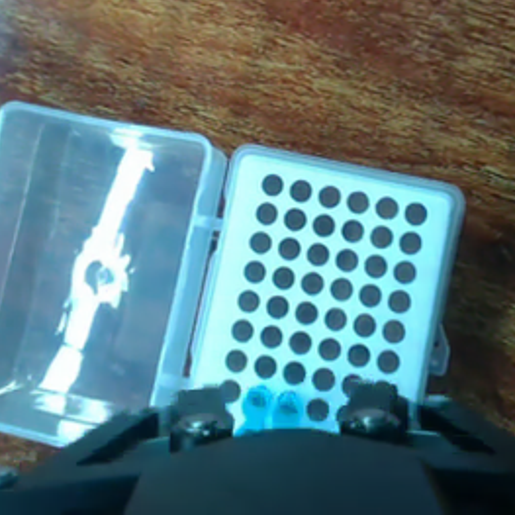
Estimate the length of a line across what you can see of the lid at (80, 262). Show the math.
Physical span: about 13.3 cm
Endpoints: (45, 442), (109, 121)
Apparent span = sqrt((109 - 45)^2 + (442 - 121)^2) = 327 px
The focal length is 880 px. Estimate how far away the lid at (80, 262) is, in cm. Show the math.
Depth = focal length * physical span / apparent span = 880 * 13.3 / 327 = 35.8 cm
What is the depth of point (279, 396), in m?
0.31
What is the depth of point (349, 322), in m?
0.31
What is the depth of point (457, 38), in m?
0.38
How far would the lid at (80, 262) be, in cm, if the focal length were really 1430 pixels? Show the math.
Depth = focal length * physical span / apparent span = 1430 * 13.3 / 327 = 58.2 cm
